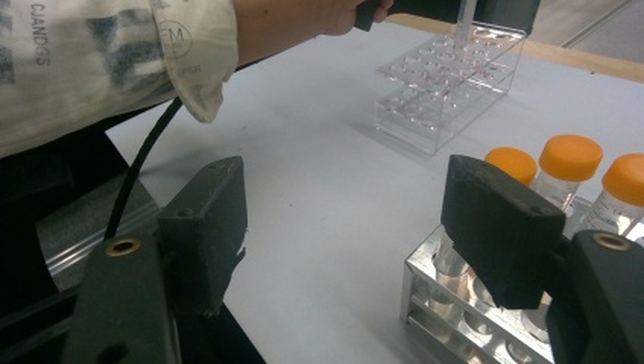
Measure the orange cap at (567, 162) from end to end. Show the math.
Real size ≈ 2.0 cm
Edge pixels: (560, 178), (580, 137)
Size in pixels = sqrt((580 - 560)^2 + (178 - 137)^2) = 46 px
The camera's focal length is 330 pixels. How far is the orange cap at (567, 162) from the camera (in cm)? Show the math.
Depth = focal length * real size / size in pixels = 330 * 2.0 / 46 = 14.3 cm
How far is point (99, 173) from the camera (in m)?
1.315
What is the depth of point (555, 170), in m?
0.143
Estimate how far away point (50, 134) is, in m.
0.245
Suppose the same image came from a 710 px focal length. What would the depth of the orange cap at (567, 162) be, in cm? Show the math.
Depth = focal length * real size / size in pixels = 710 * 2.0 / 46 = 30.9 cm
